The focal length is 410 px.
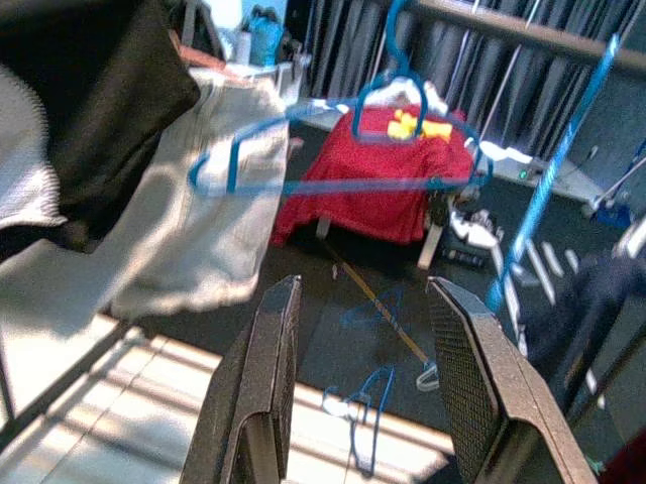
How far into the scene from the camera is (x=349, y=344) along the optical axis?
42.89 inches

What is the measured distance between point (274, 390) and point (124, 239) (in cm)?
38.1

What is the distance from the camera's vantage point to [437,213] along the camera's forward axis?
119.8cm

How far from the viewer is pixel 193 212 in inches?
16.86

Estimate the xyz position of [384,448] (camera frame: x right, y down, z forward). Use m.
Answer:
(0.131, 0.455, 0.862)

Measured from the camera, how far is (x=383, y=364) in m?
1.05

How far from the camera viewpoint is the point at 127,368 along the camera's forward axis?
35.78 inches

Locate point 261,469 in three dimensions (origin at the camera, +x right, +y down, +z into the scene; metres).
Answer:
(-0.010, 0.039, 0.068)

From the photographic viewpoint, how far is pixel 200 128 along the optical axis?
408 mm

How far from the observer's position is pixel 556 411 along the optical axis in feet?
0.22

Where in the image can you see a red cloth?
(378,213)

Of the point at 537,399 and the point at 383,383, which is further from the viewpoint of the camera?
the point at 383,383

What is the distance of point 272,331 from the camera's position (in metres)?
0.08

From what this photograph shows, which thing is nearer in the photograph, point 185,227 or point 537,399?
point 537,399

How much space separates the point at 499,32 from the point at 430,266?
3.996ft

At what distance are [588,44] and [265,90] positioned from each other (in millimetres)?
297

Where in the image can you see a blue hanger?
(333, 152)

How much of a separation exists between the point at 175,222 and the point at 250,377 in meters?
0.38

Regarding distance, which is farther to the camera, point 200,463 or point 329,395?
point 329,395
